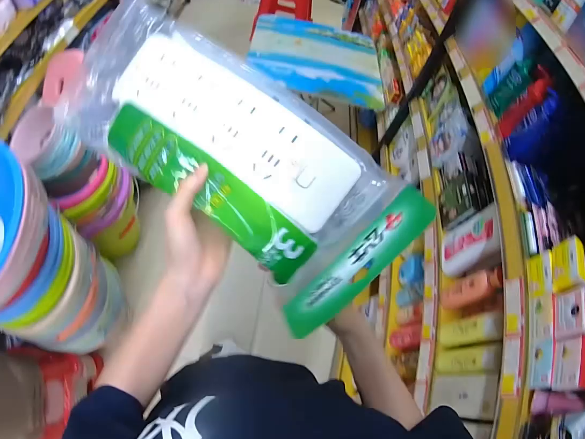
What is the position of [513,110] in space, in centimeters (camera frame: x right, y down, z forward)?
(47.1, -23.5, 54.3)

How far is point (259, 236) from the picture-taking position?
0.276 metres

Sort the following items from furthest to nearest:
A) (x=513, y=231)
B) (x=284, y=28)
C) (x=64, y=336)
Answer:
1. (x=284, y=28)
2. (x=64, y=336)
3. (x=513, y=231)

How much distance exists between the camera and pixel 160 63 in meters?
0.252

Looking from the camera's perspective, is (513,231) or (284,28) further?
(284,28)

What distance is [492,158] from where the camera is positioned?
1.878 feet

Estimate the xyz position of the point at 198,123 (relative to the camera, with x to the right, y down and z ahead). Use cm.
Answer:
(-7.6, -8.4, 26.4)

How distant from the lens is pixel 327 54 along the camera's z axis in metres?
1.398

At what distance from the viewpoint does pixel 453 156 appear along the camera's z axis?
2.520ft

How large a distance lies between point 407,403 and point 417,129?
805 mm

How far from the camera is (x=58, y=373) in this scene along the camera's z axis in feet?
2.517

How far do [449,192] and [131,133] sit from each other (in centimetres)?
74.7

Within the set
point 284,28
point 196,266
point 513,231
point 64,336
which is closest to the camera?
point 196,266

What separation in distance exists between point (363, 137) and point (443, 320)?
4.028 feet

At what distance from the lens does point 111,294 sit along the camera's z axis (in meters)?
0.884

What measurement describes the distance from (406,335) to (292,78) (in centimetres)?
104.1

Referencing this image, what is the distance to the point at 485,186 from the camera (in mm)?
723

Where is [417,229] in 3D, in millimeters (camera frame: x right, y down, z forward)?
(107, 5, 266)

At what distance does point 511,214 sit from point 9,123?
134.6 centimetres

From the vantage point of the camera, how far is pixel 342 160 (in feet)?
0.910

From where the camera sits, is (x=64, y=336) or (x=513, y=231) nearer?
(x=513, y=231)

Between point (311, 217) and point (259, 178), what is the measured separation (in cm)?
5.5
